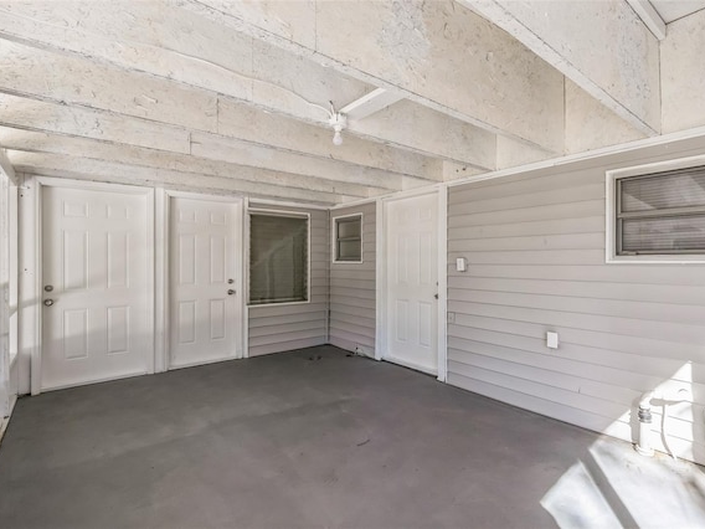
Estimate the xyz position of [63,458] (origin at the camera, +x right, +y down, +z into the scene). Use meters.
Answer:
(-1.94, 1.31, 2.61)

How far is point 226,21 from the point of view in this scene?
127cm

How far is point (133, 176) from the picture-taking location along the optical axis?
4.11 metres

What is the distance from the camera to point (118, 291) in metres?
4.39

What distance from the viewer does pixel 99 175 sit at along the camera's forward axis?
13.2 feet

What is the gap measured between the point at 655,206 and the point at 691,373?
44.5 inches

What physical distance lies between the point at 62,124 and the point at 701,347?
436cm

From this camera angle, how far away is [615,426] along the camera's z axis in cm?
274

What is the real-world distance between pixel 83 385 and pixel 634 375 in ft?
16.9

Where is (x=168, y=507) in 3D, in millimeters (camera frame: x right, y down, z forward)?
(-1001, 1319, 2091)

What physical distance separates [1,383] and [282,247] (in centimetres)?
330

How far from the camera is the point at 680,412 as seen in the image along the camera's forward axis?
7.98 ft

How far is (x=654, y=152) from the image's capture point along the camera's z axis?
2.55 metres

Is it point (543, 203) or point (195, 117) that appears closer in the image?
point (195, 117)

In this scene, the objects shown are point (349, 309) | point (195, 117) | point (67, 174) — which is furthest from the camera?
point (349, 309)

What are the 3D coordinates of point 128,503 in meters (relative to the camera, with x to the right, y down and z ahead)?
(-1.24, 1.32, 2.13)

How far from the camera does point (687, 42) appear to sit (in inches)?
89.4

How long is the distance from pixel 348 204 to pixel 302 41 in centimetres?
416

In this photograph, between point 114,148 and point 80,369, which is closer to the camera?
point 114,148

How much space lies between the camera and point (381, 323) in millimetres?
5046

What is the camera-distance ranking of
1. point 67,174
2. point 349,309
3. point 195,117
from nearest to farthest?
point 195,117, point 67,174, point 349,309

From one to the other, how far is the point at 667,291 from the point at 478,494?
6.06 ft

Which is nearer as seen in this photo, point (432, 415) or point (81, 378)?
point (432, 415)
